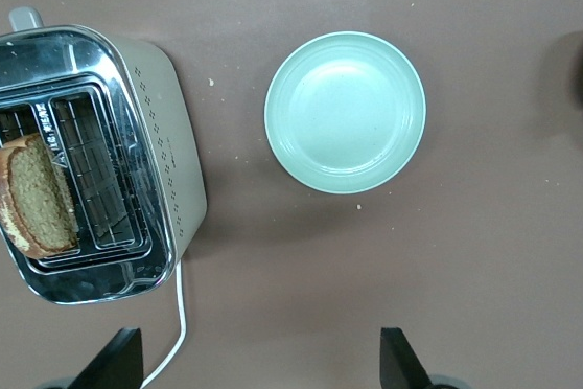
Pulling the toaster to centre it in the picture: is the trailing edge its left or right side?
left
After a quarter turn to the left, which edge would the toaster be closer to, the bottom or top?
bottom
